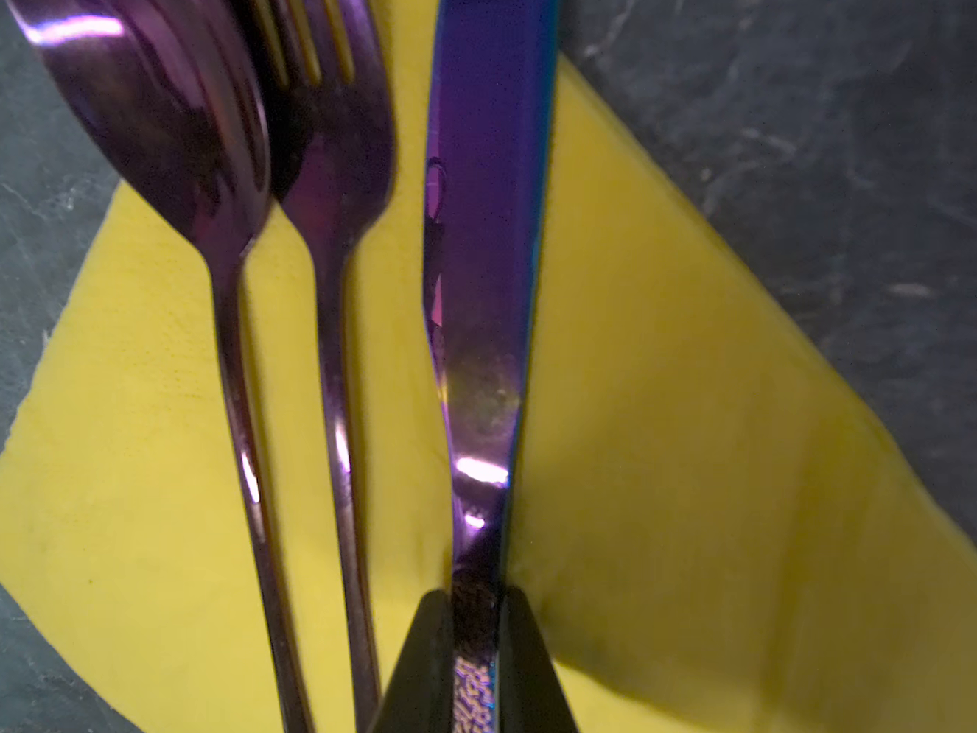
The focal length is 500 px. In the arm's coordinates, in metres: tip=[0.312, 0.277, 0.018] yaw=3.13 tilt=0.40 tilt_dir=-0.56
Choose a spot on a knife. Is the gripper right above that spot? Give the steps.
Knife: pixel (482, 265)
Going straight down, the gripper lands at: (470, 627)
Offset right in the image ≈ 0.002 m
Offset up in the image ≈ 0.064 m
Image right, in the arm's axes = (cos(yaw), sin(yaw)) = (cos(3.13), sin(3.13)) = (-1.000, 0.012)
Image up, in the arm's axes = (-sin(yaw), cos(yaw)) = (-0.012, -1.000)
Move = offset right × image right + offset up × image up = 0.002 × (-1.000, 0.012) + 0.064 × (-0.012, -1.000) = (-0.003, -0.064) m
Goal = tip + move = (0.312, 0.277) + (-0.003, -0.064) = (0.309, 0.213) m
Distance to move = √((-0.003)² + (-0.064)²) = 0.064 m
Lined up (within 0.02 m)? 0.064 ≥ 0.02, so no
